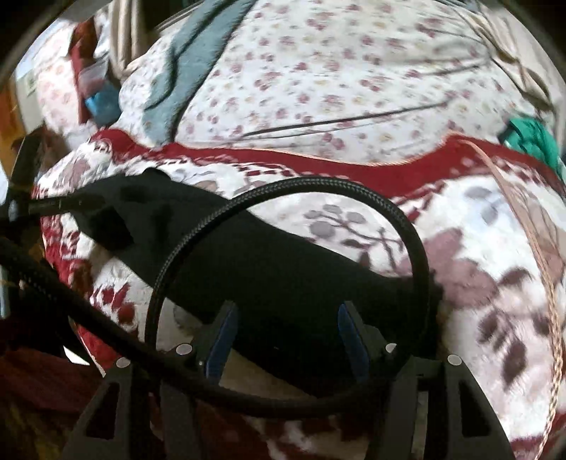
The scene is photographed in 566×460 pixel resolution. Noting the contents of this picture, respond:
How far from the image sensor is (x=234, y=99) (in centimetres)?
42.1

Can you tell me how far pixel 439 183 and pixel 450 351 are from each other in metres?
0.231

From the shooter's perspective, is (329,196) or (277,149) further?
(277,149)

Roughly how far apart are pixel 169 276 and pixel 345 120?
379 millimetres

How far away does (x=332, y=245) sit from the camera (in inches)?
8.48

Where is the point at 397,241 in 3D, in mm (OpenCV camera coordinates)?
(134, -9, 228)

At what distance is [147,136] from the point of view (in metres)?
0.594

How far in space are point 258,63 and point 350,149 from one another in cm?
31.5

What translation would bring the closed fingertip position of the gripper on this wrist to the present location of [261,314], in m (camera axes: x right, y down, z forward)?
(-0.017, 0.010, 0.020)

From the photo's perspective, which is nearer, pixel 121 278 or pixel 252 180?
pixel 121 278

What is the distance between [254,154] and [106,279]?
318 millimetres

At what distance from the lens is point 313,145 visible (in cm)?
38.8

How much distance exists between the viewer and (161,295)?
0.366 ft

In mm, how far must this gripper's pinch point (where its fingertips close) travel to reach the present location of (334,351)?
45

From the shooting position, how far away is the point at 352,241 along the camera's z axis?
0.223 meters

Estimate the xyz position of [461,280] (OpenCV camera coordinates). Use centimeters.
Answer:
(13.4, 2.4, 12.0)

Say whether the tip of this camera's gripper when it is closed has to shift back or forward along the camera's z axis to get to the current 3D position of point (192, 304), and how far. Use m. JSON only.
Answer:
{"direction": "forward", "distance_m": 0.034}

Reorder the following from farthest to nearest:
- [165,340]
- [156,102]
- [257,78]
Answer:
1. [156,102]
2. [257,78]
3. [165,340]

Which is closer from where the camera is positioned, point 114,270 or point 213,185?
point 114,270

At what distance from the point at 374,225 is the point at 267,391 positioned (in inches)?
8.30

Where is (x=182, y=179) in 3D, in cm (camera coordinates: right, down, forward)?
(-16.3, -11.4, 31.2)

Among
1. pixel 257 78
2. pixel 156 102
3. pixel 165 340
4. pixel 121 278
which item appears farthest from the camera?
pixel 156 102

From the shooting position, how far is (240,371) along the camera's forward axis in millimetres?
144

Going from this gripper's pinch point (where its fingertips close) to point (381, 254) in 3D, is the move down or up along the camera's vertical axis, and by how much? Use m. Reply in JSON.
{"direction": "up", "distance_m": 0.031}

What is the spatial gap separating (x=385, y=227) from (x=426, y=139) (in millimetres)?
200

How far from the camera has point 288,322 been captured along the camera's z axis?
0.470 feet

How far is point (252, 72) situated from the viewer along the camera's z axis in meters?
0.383
